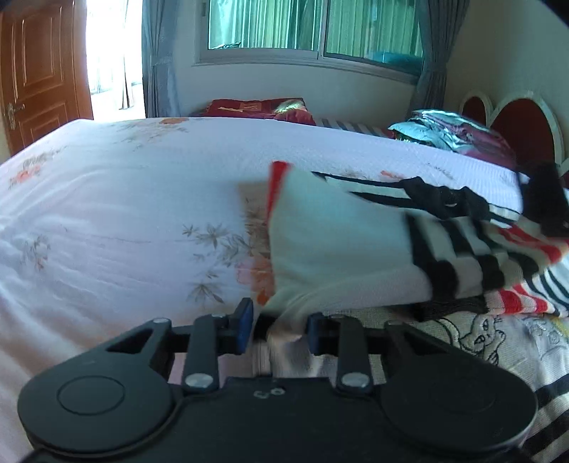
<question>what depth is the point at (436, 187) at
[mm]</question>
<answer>~326 millimetres</answer>
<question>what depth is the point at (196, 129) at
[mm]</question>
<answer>~436 millimetres</answer>
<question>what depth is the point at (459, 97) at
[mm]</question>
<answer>~1453 millimetres</answer>
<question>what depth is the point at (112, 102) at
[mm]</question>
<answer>~2730 millimetres</answer>
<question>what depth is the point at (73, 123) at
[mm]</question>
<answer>~484 millimetres</answer>
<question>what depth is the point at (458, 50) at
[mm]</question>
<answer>~1206 millimetres</answer>
